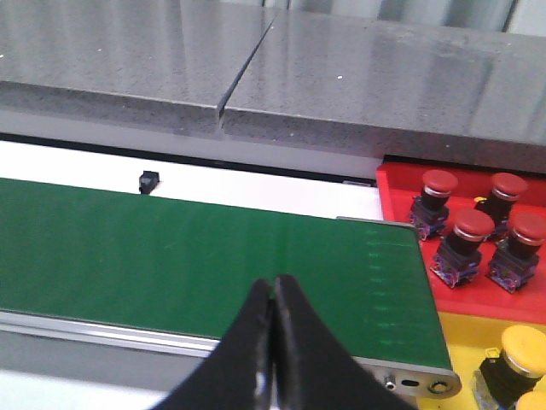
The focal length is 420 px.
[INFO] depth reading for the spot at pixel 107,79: 57.1 centimeters
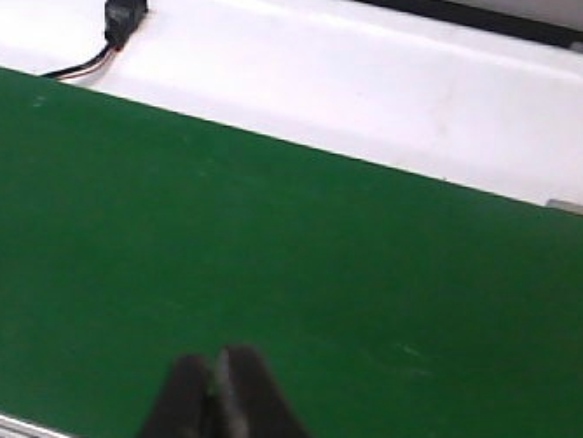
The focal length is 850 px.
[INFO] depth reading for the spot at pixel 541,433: 30.1 centimeters
